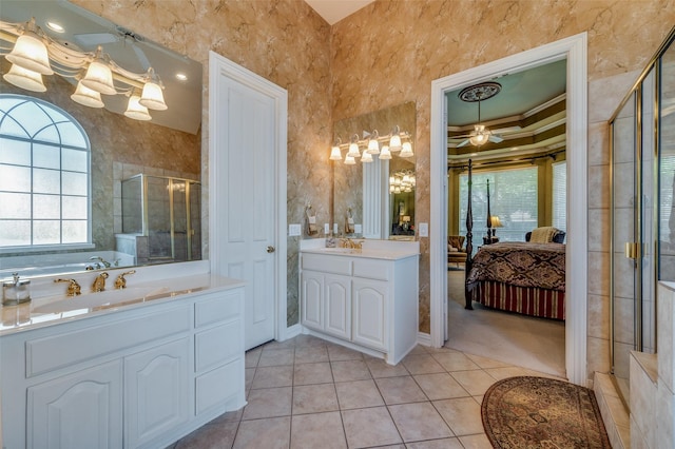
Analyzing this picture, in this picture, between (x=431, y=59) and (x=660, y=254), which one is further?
(x=431, y=59)

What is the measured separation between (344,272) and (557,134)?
18.6 ft

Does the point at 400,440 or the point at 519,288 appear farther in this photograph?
the point at 519,288

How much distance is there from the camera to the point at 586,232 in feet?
6.32

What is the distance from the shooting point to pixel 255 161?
250cm

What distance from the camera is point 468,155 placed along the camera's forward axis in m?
6.81

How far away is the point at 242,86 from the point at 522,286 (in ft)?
12.4

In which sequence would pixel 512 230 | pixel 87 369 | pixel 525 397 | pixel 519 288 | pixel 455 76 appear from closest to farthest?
pixel 87 369, pixel 525 397, pixel 455 76, pixel 519 288, pixel 512 230

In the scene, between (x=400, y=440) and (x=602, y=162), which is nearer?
(x=400, y=440)

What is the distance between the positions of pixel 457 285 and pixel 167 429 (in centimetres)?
500

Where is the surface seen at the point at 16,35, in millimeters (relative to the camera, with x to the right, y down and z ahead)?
(-1478, -871, 1269)

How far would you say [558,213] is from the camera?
581 cm

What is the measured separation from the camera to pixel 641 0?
1.75 m

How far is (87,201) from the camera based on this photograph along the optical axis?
4.88 feet

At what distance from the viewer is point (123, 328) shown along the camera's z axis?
121cm

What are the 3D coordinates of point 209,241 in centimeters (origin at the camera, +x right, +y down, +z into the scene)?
(-96, 13, 207)

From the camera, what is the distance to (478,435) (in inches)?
58.4

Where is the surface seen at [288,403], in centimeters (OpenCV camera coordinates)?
(-31, 113, 175)

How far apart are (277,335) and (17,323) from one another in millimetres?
1896

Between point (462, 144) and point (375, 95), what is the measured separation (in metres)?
4.17

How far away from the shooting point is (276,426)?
61.0 inches

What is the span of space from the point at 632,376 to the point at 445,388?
1.00 meters

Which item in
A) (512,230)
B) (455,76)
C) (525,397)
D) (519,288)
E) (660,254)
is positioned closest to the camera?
(660,254)
